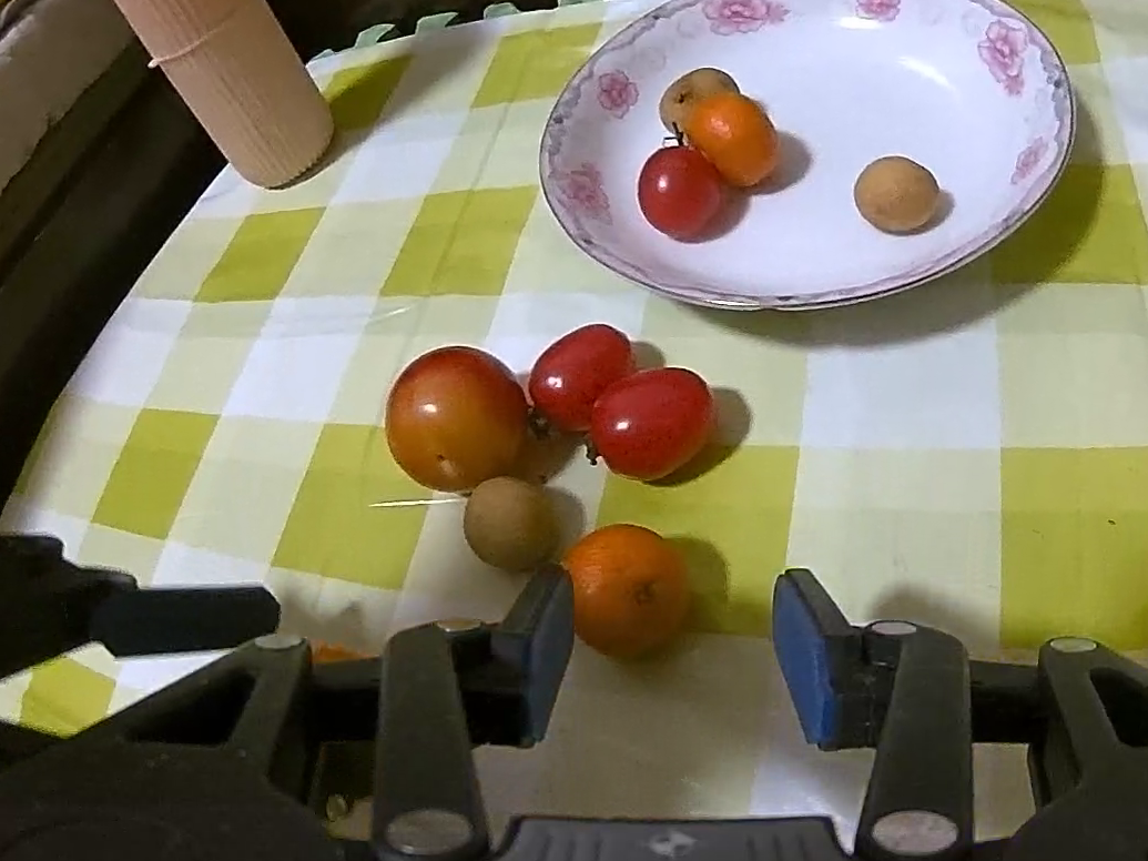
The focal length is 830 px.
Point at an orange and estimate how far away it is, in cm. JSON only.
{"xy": [628, 589], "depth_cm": 19.2}
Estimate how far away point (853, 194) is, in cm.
26.7
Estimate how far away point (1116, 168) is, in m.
0.251
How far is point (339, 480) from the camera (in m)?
0.263
